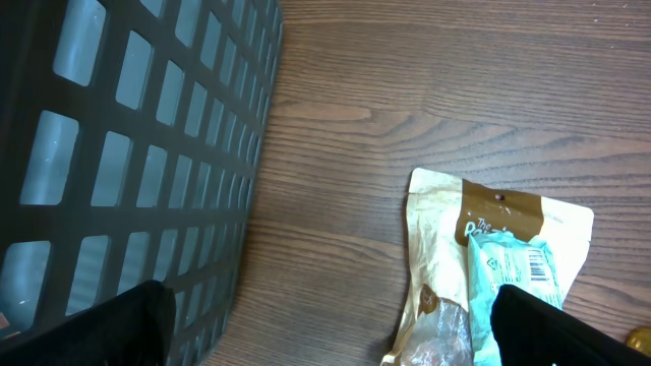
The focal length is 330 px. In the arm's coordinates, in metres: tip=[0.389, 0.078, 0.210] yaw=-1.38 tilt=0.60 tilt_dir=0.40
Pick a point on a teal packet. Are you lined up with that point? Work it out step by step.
Teal packet: at (510, 260)
Spot straight below the gripper: (357, 249)
Offset right in the picture ≈ 0.117 m
Offset up in the picture ≈ -0.003 m
Picture right, in the arm's axes = (cos(yaw), sin(yaw)) = (cos(-1.38), sin(-1.38)) = (0.190, -0.982)
Picture up, in the arm's axes = (-sin(yaw), cos(yaw)) = (0.982, 0.190)
Move = offset right × picture right + offset up × picture up = 0.117 × (0.190, -0.982) + (-0.003) × (0.982, 0.190) = (0.019, -0.115) m
New position = tip + move = (0.389, 0.078) + (0.019, -0.115) = (0.408, -0.037) m
Distance to move = √(0.019² + (-0.115)²) = 0.117 m
Lined up (within 0.02 m)? 0.117 ≥ 0.02, so no
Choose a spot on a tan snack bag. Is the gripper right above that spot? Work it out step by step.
Tan snack bag: at (458, 208)
Spot straight below the gripper: (357, 249)
Offset right in the picture ≈ 0.084 m
Offset up in the picture ≈ 0.037 m
Picture right, in the arm's axes = (cos(yaw), sin(yaw)) = (cos(-1.38), sin(-1.38)) = (0.190, -0.982)
Picture up, in the arm's axes = (-sin(yaw), cos(yaw)) = (0.982, 0.190)
Move = offset right × picture right + offset up × picture up = 0.084 × (0.190, -0.982) + 0.037 × (0.982, 0.190) = (0.052, -0.075) m
New position = tip + move = (0.389, 0.078) + (0.052, -0.075) = (0.441, 0.003) m
Distance to move = √(0.052² + (-0.075)²) = 0.091 m
Lined up (within 0.02 m)? 0.091 ≥ 0.02, so no
